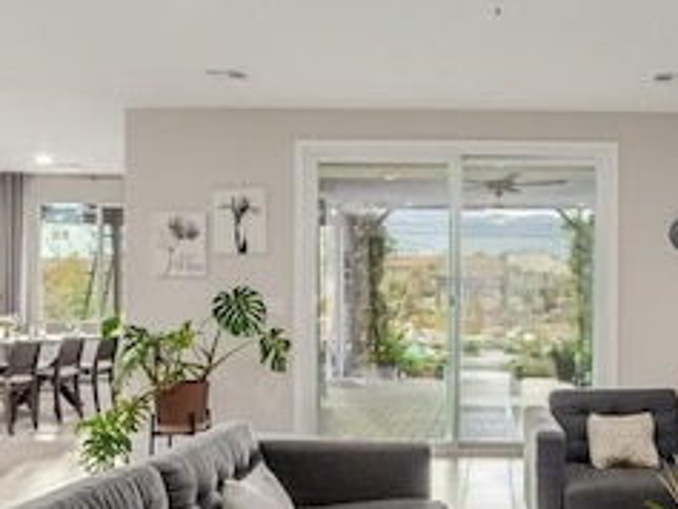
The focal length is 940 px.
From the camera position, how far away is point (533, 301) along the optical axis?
289 inches

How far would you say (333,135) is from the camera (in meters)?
7.40

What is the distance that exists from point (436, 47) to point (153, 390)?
3.08 metres

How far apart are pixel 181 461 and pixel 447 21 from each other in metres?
3.03

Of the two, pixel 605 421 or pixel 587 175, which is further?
pixel 587 175

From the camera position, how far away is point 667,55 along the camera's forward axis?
549cm

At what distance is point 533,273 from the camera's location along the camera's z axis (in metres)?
7.36

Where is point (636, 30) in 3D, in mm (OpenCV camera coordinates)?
(1640, -1233, 5016)

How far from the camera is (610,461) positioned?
4.16 m

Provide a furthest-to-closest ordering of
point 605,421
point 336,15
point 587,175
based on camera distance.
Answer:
point 587,175 > point 336,15 > point 605,421

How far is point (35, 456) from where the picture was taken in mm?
7742

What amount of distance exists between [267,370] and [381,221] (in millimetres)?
1471

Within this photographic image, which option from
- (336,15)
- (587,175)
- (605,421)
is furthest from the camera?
(587,175)

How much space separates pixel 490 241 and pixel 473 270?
0.27 meters

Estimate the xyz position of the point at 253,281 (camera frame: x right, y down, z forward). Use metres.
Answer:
(-0.61, 0.22, 7.38)

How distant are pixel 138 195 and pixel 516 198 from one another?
9.51ft

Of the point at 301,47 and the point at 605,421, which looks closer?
the point at 605,421

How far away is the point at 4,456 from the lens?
307 inches

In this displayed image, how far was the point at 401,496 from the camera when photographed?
3.69 m

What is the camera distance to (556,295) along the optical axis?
24.0ft

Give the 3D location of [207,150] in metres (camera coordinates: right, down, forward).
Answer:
(-0.95, -0.78, 7.52)

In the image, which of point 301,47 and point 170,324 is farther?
point 170,324

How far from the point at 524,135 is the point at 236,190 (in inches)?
88.7
